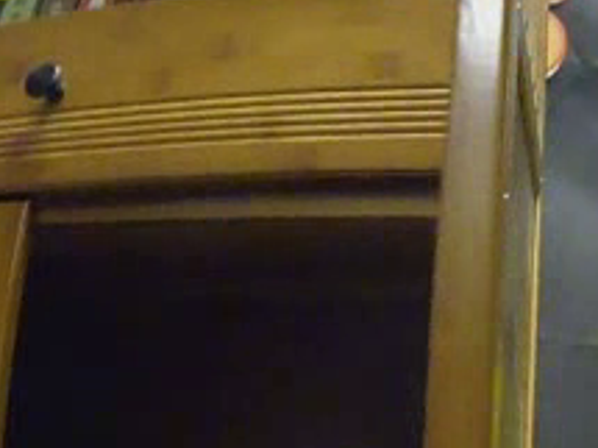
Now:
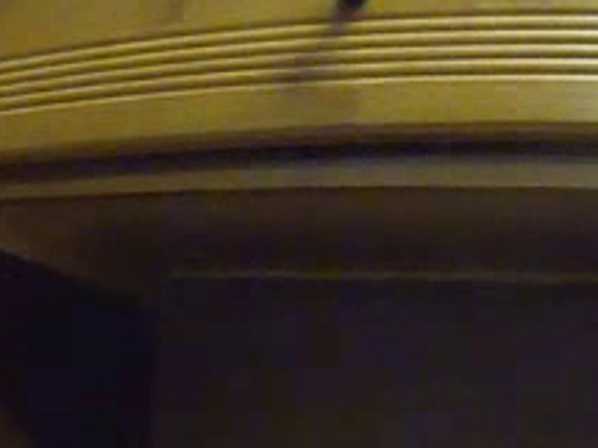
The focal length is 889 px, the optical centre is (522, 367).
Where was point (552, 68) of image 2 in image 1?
[157, 139]
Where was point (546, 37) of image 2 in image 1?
[159, 118]
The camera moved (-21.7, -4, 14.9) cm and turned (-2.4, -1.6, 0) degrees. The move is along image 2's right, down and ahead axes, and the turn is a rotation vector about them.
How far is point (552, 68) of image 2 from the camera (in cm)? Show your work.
In image 1: (157, 139)
Lens distortion: too large to triangulate
Estimated depth: about 33.2 cm
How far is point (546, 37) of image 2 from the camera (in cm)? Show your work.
In image 1: (159, 118)
Lens distortion: too large to triangulate
Estimated depth: about 33.5 cm
